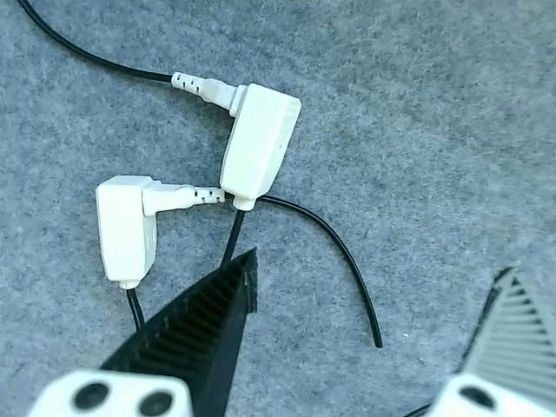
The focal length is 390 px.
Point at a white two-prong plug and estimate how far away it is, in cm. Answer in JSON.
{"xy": [130, 200], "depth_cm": 18.0}
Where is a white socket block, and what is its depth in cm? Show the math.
Pixel: (267, 116)
Edges: (235, 206), (275, 91)
Apparent span = sqrt((275 - 235)^2 + (206 - 91)^2) = 122 px
Real span ≈ 5.5 cm
Distance = focal length * real span / apparent span = 390 * 5.5 / 122 = 17.6 cm
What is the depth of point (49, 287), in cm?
22.3
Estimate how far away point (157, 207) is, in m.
0.184
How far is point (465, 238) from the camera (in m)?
0.196
